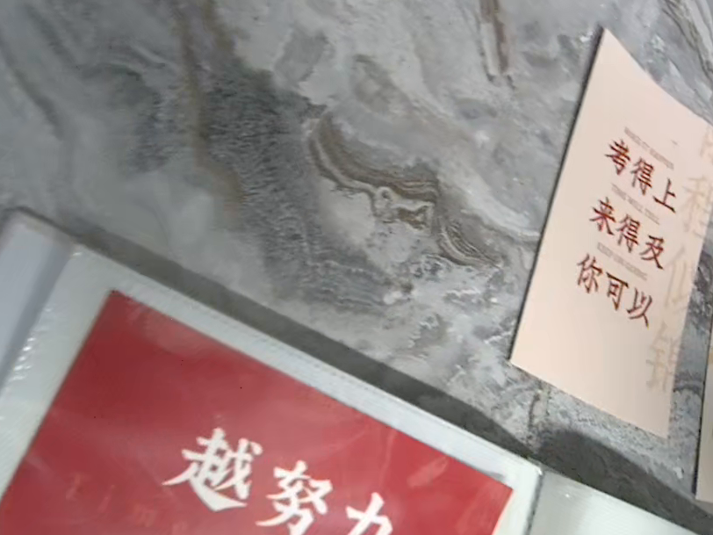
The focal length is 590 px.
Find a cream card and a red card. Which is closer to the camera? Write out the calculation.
Cream card: at (603, 315), depth ≈ 25.1 cm
Red card: at (317, 528), depth ≈ 17.5 cm
Depths: 17.5 < 25.1
Closer: red card
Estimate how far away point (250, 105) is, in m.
0.183
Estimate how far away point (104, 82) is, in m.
0.164
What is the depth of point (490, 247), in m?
0.224
